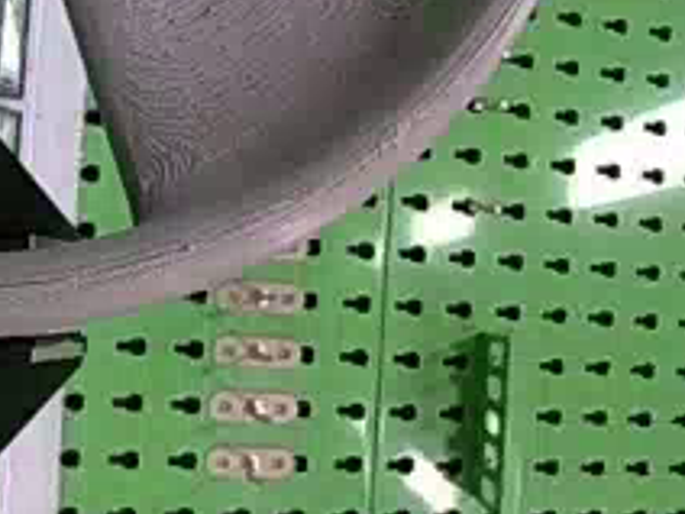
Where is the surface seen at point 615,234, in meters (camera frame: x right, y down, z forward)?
(0.274, -0.023, 0.694)

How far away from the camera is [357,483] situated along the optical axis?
0.64 m

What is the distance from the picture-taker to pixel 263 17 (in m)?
0.14

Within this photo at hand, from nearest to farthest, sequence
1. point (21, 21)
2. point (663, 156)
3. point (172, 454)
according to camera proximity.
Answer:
1. point (21, 21)
2. point (172, 454)
3. point (663, 156)

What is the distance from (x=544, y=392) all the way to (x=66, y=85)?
0.50 meters

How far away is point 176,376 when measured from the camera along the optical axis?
618 millimetres

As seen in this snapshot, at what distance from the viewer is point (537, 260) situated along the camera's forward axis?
67.9cm

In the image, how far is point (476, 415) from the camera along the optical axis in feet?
2.11

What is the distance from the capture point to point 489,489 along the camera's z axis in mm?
622

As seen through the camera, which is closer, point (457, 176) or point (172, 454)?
point (172, 454)

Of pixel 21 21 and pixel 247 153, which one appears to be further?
pixel 21 21

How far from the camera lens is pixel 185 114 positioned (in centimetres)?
13.2

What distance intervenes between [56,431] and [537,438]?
17.27 inches

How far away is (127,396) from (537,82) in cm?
48.7

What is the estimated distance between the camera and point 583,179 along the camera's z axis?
0.69 metres

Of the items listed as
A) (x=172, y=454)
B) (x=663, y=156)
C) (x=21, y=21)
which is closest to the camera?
(x=21, y=21)

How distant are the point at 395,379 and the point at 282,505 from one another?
15.4 centimetres

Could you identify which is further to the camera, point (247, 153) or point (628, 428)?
point (628, 428)

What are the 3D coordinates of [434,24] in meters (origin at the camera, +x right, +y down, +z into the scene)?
(0.018, -0.045, 0.138)

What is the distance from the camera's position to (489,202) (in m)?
0.68

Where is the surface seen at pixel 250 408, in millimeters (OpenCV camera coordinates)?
(-82, 137, 623)

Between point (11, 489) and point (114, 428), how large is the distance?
15.3cm

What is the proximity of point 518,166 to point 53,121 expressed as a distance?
0.43m
